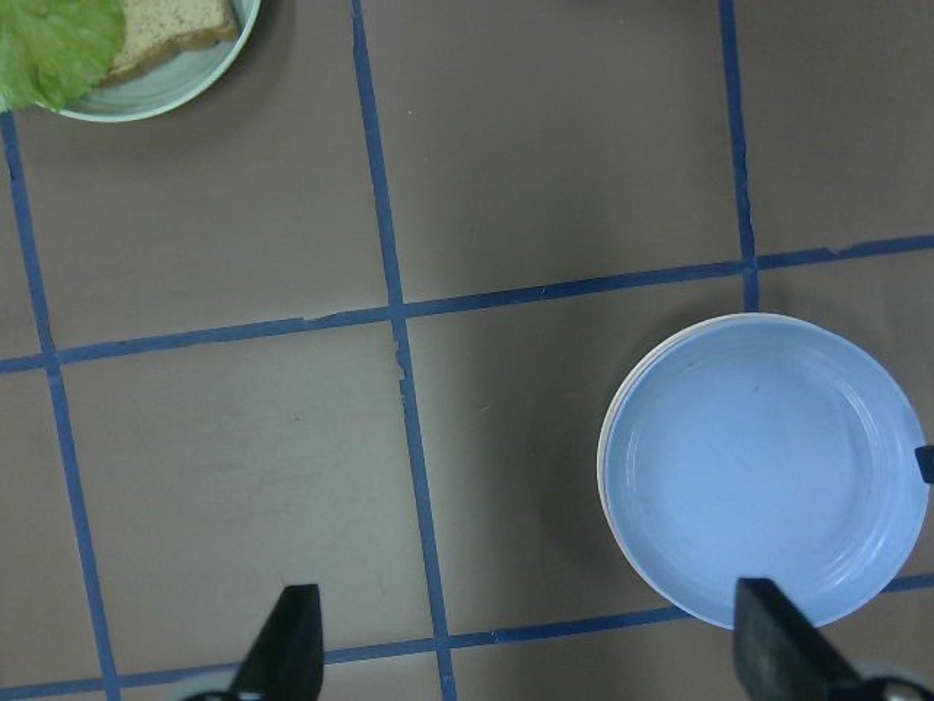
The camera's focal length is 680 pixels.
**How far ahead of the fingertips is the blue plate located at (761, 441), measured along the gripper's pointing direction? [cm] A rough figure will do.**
Counting only the direction the gripper points, the blue plate located at (761, 441) is ahead of the jaw tips by 31 cm.

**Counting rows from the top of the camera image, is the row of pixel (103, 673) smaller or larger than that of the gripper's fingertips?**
The row number is larger for pixel (103, 673).

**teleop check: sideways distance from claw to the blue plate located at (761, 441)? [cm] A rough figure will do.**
The lateral move that lines the hand up with the blue plate located at (761, 441) is 19 cm right.

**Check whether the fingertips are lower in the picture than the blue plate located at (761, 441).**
Yes.

